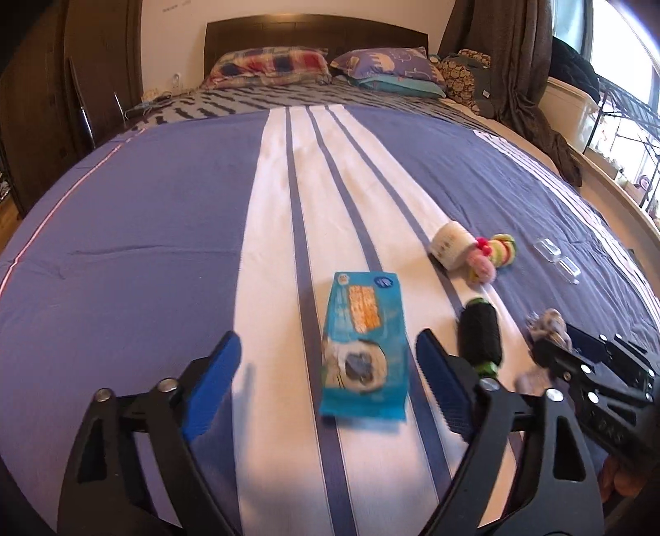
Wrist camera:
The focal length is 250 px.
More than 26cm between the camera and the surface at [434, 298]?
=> No.
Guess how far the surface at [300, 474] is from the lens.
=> It's roughly 9.0cm from the lens.
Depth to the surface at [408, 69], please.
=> The depth is 106.4cm.
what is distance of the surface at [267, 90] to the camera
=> I'd say 91.4cm.
